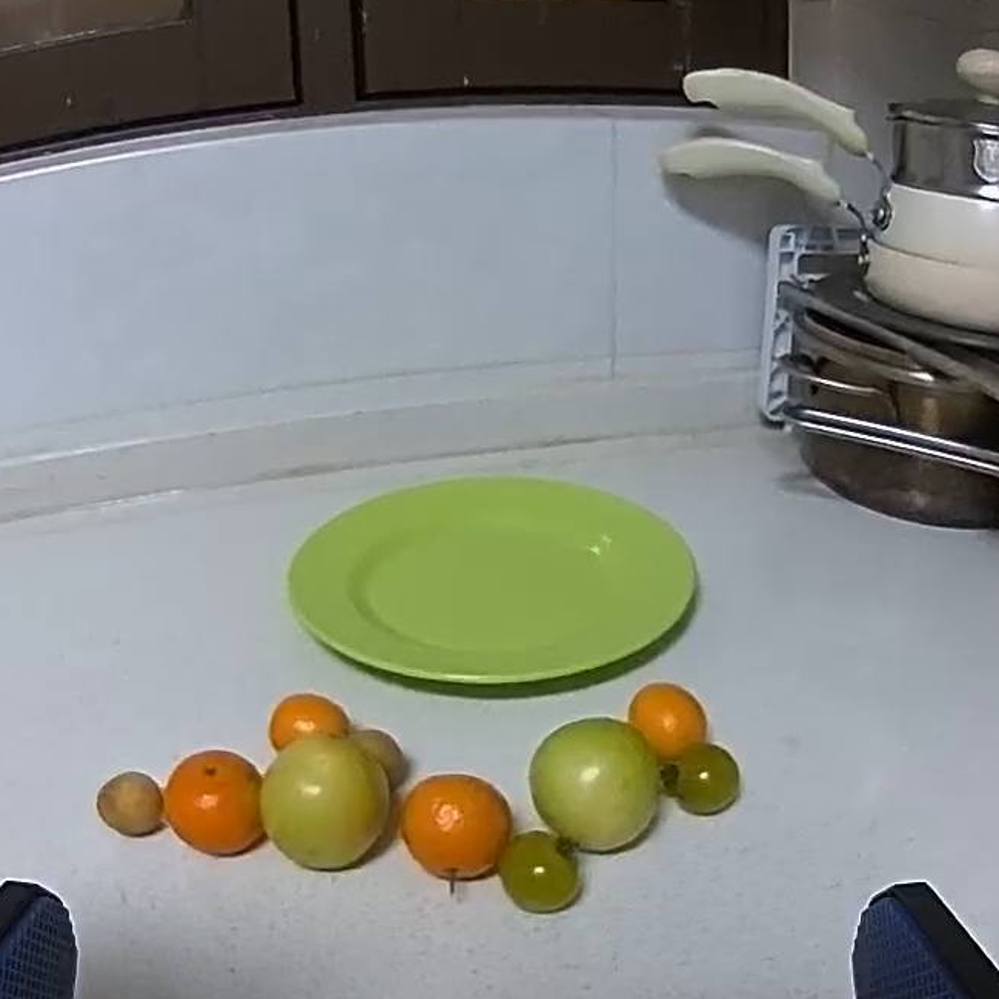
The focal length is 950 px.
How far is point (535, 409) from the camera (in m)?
0.703
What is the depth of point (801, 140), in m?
0.650
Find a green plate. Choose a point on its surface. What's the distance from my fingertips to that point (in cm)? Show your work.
Where the fingertips would meet: at (476, 864), depth ≈ 12.9 cm
Green plate: at (455, 578), depth ≈ 53.8 cm
Ahead = object depth - fingertip depth = 53.8 - 12.9 = 40.9 cm
Right of the fingertips ≈ -0.9 cm
Down from the fingertips ≈ -5.1 cm
Distance = √(ahead² + right² + down²) = √(40.9² + (-0.9)² + (-5.1)²) = 41.2 cm
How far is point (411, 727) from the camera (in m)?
0.432
